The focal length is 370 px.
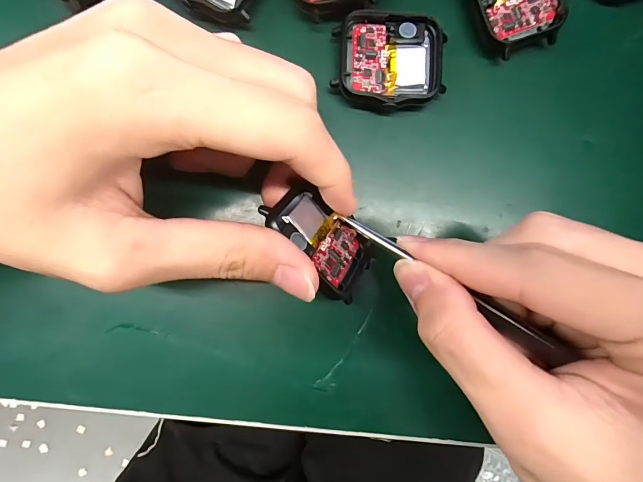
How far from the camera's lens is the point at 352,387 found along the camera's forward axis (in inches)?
6.34

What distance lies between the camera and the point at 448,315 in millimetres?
121

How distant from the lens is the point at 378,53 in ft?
0.51

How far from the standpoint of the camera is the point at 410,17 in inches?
6.12

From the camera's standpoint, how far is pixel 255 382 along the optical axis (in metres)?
0.16

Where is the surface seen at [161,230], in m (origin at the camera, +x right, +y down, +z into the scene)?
(-0.050, -0.003, 0.114)

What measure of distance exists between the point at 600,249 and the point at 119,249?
0.15 metres

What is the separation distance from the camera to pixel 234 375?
0.515 ft

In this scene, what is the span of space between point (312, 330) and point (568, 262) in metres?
0.10

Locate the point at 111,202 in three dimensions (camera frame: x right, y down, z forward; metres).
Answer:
(-0.062, -0.011, 0.108)

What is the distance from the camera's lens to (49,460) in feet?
2.78

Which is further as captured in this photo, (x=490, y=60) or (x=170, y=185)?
(x=490, y=60)

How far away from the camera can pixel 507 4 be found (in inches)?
6.31

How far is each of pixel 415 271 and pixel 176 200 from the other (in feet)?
0.33

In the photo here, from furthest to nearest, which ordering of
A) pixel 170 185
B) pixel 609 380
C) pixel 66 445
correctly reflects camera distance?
pixel 66 445 > pixel 170 185 > pixel 609 380

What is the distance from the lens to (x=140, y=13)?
0.318 feet

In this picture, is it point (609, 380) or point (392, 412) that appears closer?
point (609, 380)

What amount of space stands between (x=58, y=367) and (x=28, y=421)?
0.98m

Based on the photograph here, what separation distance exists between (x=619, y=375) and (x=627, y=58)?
156 millimetres

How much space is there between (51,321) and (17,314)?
0.01 metres

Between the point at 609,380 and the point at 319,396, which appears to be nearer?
the point at 609,380

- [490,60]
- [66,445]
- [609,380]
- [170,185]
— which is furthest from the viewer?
[66,445]

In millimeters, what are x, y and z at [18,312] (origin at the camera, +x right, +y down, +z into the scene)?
(-126, 30, 153)
